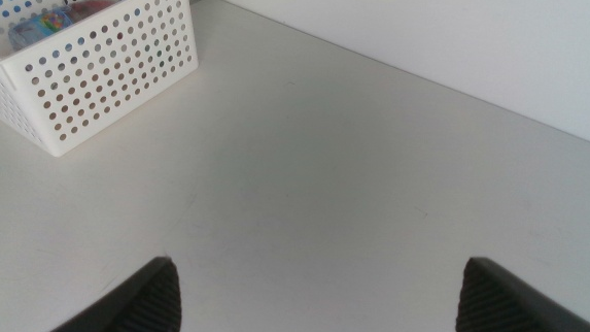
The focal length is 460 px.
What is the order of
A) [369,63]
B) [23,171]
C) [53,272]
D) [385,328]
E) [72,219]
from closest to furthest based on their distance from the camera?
[385,328] < [53,272] < [72,219] < [23,171] < [369,63]

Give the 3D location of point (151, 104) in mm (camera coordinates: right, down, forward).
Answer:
(-191, -82, 620)

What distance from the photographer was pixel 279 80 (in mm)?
655

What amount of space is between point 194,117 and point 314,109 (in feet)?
0.513

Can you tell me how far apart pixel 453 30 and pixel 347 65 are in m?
0.160

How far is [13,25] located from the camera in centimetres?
60.4

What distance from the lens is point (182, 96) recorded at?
632mm

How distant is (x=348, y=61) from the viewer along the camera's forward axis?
2.247 feet

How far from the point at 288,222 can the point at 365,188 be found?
0.307ft

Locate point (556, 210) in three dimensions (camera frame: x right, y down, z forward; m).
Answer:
(0.263, 0.045, 0.474)

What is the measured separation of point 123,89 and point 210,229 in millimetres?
227

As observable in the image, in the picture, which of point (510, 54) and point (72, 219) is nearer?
point (72, 219)

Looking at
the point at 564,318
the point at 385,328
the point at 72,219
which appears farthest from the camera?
the point at 72,219

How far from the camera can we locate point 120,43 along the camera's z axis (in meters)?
0.538

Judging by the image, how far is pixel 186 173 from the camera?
1.723 feet

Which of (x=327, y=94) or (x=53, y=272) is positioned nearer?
(x=53, y=272)

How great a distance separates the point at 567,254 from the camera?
43.7cm

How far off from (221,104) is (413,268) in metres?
0.329

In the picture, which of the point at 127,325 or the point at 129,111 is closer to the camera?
the point at 127,325

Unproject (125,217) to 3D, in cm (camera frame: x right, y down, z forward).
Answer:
(-17.6, 5.3, 48.1)

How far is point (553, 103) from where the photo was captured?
54.9 centimetres

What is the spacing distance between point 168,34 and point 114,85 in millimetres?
96

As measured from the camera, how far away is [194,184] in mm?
514
